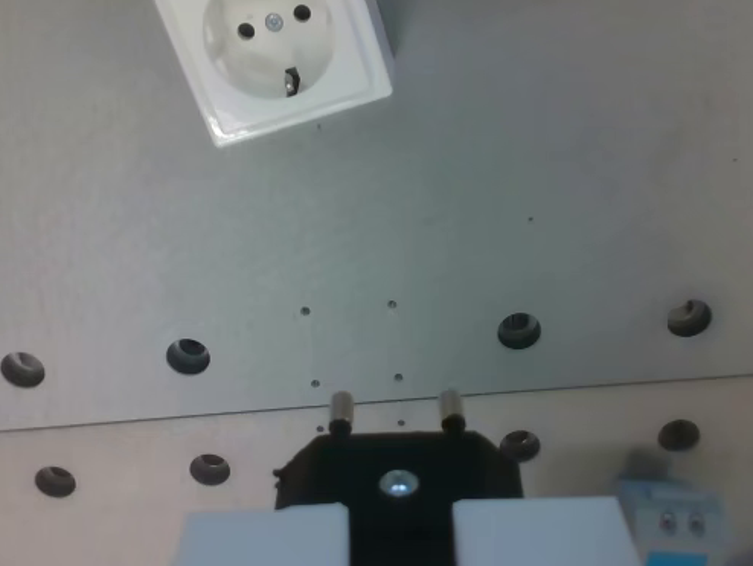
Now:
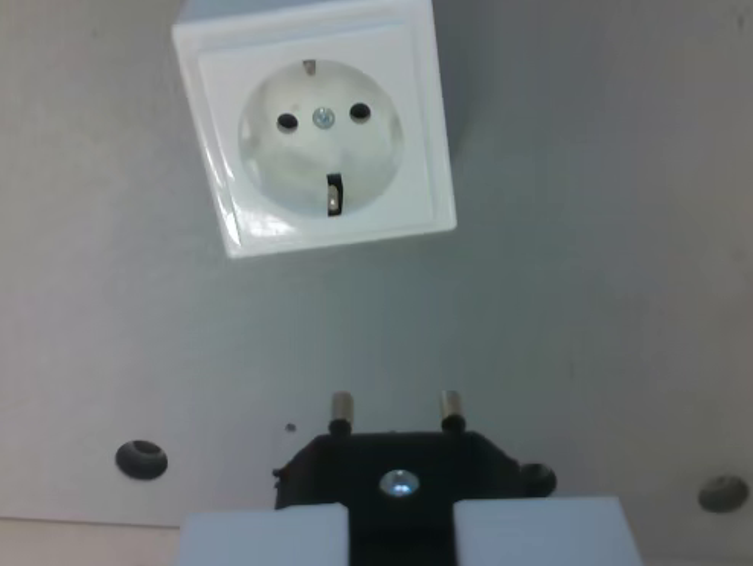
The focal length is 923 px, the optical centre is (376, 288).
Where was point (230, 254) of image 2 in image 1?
[218, 143]
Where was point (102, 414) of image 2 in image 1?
[149, 320]
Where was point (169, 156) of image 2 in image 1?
[165, 86]
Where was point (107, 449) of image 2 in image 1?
[157, 351]
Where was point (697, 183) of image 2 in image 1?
[605, 39]
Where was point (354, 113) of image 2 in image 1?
[297, 15]
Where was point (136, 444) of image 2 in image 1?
[181, 343]
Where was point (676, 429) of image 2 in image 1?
[634, 264]
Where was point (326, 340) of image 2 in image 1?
[321, 228]
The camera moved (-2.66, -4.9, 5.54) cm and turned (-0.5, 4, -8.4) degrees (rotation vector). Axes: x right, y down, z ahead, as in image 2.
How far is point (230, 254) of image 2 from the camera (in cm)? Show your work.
Match in image 1: (218, 143)
Lens distortion: small
Corrected for the turn = (218, 143) rotated by (0.5, -4, 8.4) degrees = (175, 106)
Shift in y = 106 - 254 = -148 px
Pixels from centre = 106 - 288 = -182 px
Depth = (focal length · move down - pixels from centre · move ahead) / shift = (923 · (-4.9) - (-182) · 5.54) / (-148) = (-4522.7 - (-1008.28)) / (-148) = -3514.42 / (-148) = 23.7 cm
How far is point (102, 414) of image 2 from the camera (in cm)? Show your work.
Match in image 1: (149, 320)
Lens distortion: small
Corrected for the turn = (149, 320) rotated by (0.5, -4, 8.4) degrees = (78, 274)
Shift in y = 274 - 414 = -140 px
Pixels from centre = 274 - 288 = -14 px
Depth = (focal length · move down - pixels from centre · move ahead) / shift = (923 · (-4.9) - (-14) · 5.54) / (-140) = (-4522.7 - (-77.56)) / (-140) = -4445.14 / (-140) = 31.8 cm
